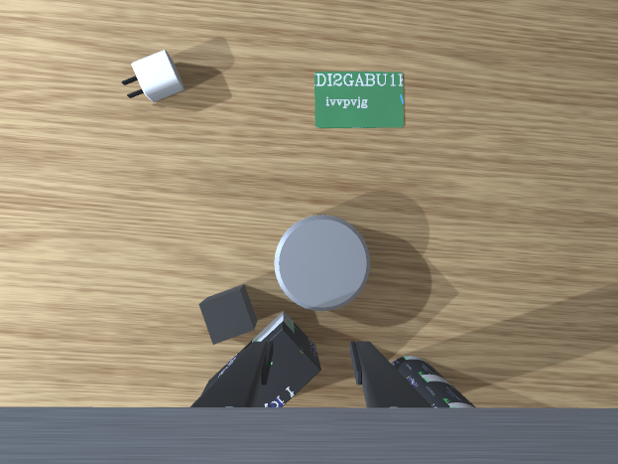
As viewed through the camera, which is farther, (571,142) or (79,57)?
(571,142)

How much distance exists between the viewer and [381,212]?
15.49 inches

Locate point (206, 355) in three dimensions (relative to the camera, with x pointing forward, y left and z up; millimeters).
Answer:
(385, 96, -116)

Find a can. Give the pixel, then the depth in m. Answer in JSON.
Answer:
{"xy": [321, 262], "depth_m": 0.355}

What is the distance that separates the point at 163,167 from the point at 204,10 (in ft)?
0.50

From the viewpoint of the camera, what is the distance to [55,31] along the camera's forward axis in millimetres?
378

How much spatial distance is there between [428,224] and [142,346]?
0.29 metres

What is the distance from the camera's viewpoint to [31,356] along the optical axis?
0.38 meters

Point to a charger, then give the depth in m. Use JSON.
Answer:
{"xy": [156, 77], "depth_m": 0.355}

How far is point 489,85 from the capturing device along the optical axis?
399mm

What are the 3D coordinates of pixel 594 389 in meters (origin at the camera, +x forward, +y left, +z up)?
(0.404, -0.285, -0.157)

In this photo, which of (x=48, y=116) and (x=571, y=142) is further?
(x=571, y=142)

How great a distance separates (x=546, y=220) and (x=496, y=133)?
0.10 m

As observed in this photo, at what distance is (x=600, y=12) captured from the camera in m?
0.41

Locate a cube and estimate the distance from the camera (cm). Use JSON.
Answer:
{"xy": [228, 314], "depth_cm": 34.9}

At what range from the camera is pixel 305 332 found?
1.278ft

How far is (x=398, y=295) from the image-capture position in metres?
0.39

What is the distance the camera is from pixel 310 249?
13.97 inches

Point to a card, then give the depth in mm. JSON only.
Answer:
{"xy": [358, 99], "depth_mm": 392}

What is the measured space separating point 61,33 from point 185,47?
113mm
